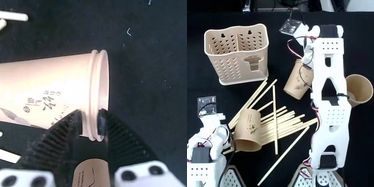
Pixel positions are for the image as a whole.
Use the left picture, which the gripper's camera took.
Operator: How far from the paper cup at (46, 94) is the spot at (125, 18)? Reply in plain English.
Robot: A straight line from the spot at (125, 18) to the paper cup at (46, 94) would be 10.7 cm long.
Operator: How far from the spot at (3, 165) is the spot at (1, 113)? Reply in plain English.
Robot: A straight line from the spot at (1, 113) to the spot at (3, 165) would be 10.4 cm long.
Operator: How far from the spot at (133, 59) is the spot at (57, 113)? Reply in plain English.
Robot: A straight line from the spot at (57, 113) to the spot at (133, 59) would be 10.0 cm long.
